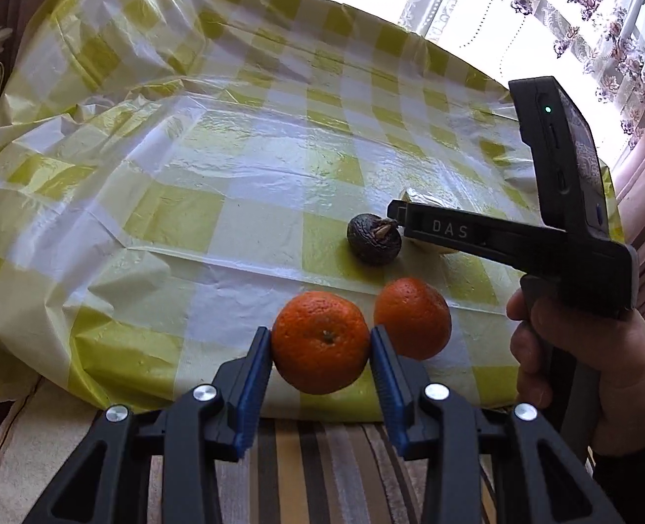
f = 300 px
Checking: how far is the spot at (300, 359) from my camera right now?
~10.3 centimeters
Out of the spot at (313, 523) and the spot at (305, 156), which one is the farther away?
The spot at (305, 156)
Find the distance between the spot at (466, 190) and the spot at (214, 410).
~38.9 centimeters
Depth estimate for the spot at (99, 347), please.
~10.8 centimeters
